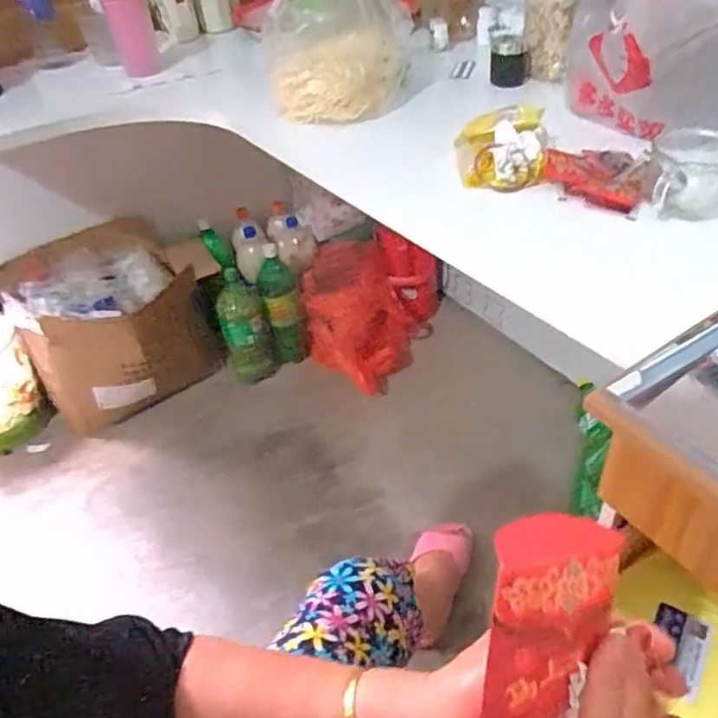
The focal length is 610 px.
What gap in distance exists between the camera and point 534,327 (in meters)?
1.530

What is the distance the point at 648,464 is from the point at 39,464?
55.24 inches

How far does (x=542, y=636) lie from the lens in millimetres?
268

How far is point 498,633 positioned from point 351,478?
1119mm

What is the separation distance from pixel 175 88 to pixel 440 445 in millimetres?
897

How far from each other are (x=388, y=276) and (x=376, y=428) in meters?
0.378

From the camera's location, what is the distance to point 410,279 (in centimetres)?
157.2

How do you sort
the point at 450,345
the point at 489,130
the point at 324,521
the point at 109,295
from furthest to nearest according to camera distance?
the point at 450,345 → the point at 109,295 → the point at 324,521 → the point at 489,130

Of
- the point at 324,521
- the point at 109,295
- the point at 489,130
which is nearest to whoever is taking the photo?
the point at 489,130

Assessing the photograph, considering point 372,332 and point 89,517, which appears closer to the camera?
point 89,517

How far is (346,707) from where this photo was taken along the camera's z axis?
33.9 centimetres

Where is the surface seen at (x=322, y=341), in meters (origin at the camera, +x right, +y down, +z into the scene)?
(-0.087, -0.044, 1.531)

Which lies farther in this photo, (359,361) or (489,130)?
(359,361)

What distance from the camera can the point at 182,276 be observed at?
1.343m

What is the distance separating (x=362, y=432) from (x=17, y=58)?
3.276 feet

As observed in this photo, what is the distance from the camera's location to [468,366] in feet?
5.084

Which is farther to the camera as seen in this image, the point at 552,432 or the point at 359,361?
the point at 359,361

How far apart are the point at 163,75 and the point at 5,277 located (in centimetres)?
57.4

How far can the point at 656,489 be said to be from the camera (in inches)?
19.00

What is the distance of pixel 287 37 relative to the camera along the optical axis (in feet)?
2.871

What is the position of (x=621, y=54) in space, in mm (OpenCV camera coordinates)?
(316, -368, 692)

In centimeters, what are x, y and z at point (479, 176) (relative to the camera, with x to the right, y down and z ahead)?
(14.4, -21.7, 70.6)

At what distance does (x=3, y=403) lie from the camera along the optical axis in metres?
1.442
